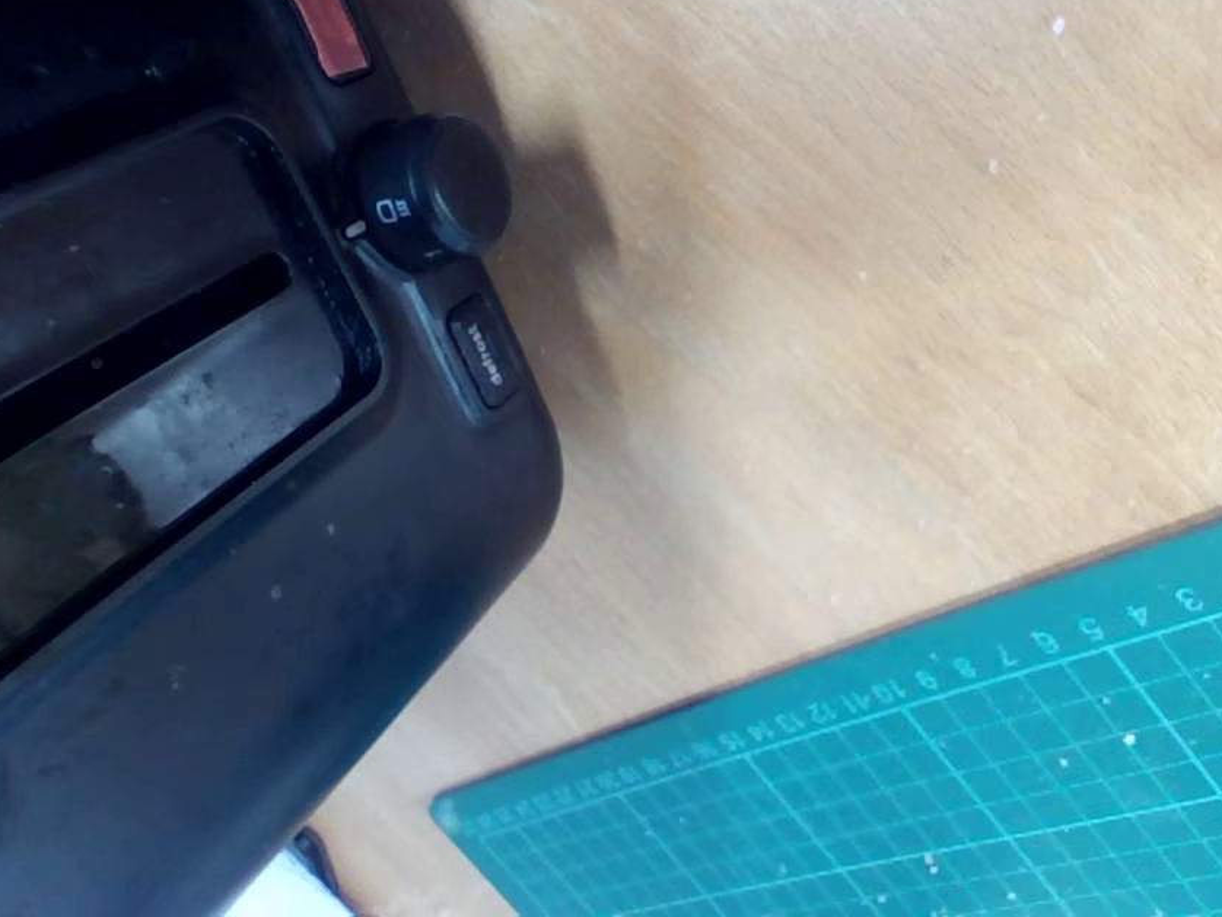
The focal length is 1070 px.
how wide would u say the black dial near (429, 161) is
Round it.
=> 0.04 m.
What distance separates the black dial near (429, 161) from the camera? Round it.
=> 0.25 m.
